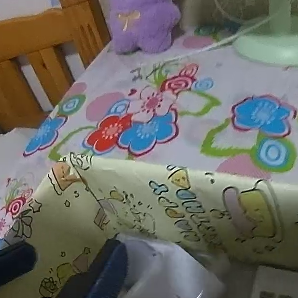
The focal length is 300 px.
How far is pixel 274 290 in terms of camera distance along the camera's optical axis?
0.521 feet

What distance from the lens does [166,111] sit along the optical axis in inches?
14.52

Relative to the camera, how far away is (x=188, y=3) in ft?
1.749

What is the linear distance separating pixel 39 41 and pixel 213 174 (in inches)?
24.99

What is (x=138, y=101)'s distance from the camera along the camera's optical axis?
404mm

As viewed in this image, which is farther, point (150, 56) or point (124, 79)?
point (150, 56)

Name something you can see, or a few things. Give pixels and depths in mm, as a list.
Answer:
- paper-lined box (201, 202): 166 mm

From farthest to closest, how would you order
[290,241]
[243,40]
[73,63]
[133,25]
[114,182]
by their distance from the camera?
[73,63] > [133,25] > [243,40] > [114,182] > [290,241]

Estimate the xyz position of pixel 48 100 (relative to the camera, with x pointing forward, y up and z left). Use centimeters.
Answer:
(78.3, 13.1, 27.8)

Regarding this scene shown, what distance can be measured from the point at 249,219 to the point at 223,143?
156 mm

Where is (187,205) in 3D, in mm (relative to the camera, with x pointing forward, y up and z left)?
(171, -33, -22)

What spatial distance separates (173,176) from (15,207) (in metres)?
0.243

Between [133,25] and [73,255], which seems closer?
[73,255]

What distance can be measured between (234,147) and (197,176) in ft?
0.495

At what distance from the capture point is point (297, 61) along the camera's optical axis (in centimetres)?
37.4

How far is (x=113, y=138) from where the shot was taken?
14.26 inches

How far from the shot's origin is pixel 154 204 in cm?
18.3

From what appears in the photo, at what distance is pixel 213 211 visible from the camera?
0.166 meters
